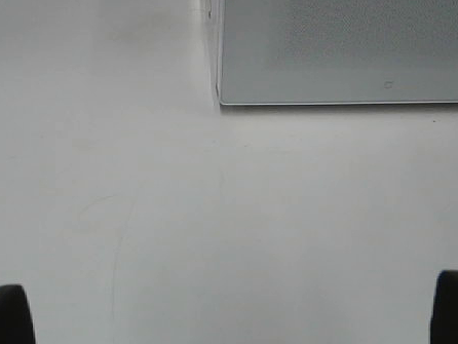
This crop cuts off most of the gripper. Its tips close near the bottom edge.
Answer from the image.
The along-axis distance from the fingertips to the microwave located at (301, 38) works out to 39.5 cm.
To bring the tool in line with the microwave located at (301, 38), nudge it right.
In the gripper's camera frame, the direction toward the microwave located at (301, 38) is up.
